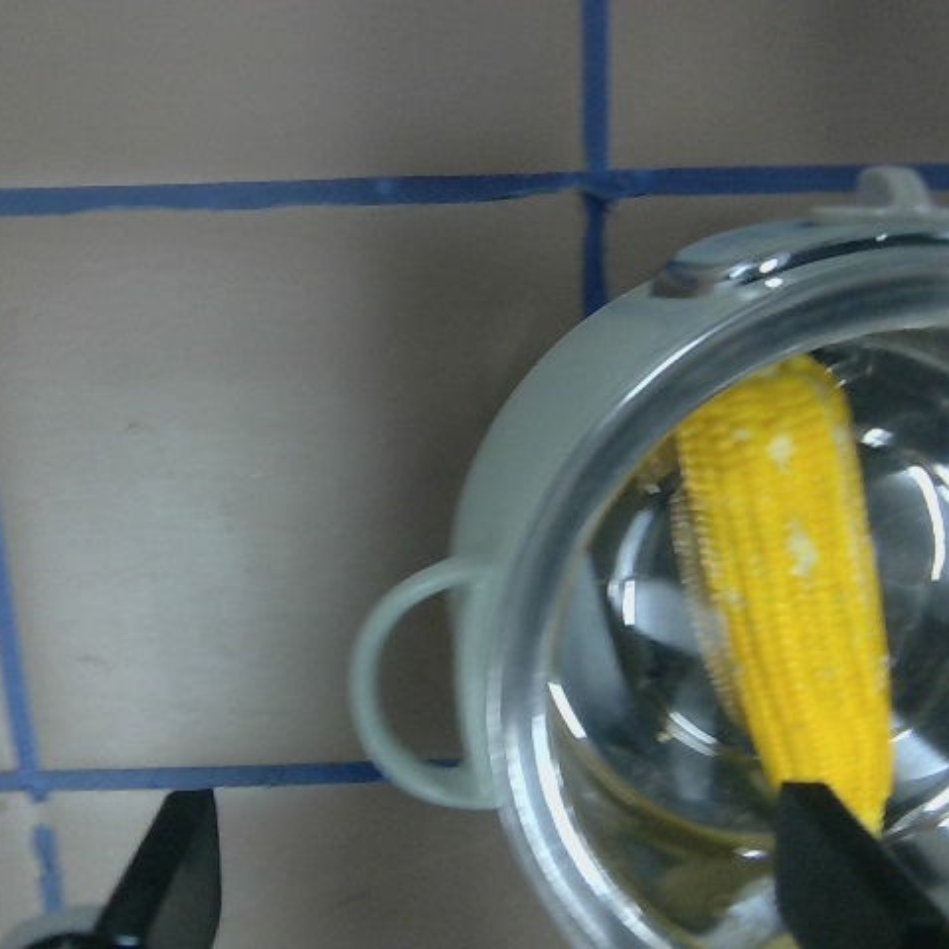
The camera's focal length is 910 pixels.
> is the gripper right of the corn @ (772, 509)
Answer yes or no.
No
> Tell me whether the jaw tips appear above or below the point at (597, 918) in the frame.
Above
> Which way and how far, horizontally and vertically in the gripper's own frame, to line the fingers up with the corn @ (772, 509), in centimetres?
Right by 10.1 cm, up by 3.3 cm
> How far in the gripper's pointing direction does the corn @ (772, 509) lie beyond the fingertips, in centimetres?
About 13.7 cm
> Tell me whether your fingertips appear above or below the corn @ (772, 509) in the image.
Below
